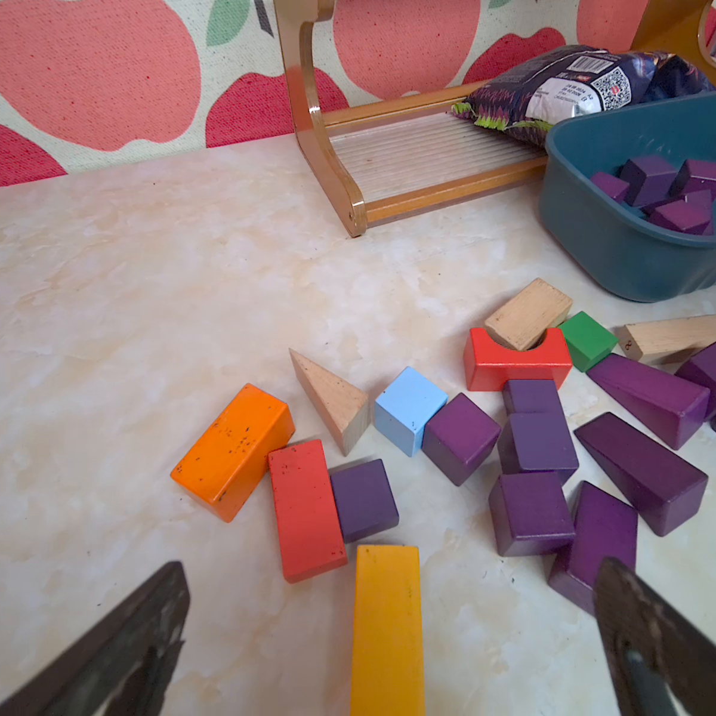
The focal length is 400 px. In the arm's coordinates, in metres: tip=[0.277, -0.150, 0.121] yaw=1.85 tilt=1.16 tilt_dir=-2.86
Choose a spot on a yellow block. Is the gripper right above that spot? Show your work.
Yellow block: pixel (388, 651)
Going straight down, the gripper lands at: (385, 631)
Offset right in the image ≈ 0.001 m
Offset up in the image ≈ -0.007 m
Image right, in the arm's axes = (cos(yaw), sin(yaw)) = (cos(1.85), sin(1.85)) = (-0.276, 0.961)
Image up, in the arm's axes = (-sin(yaw), cos(yaw)) = (-0.961, -0.276)
Move = offset right × image right + offset up × image up = 0.001 × (-0.276, 0.961) + (-0.007) × (-0.961, -0.276) = (0.006, 0.003) m
Target = tip + move = (0.277, -0.150) + (0.006, 0.003) = (0.283, -0.147) m
Length of the move = √(0.006² + 0.003²) = 0.007 m
Lined up (within 0.02 m)? 0.007 < 0.02, so yes
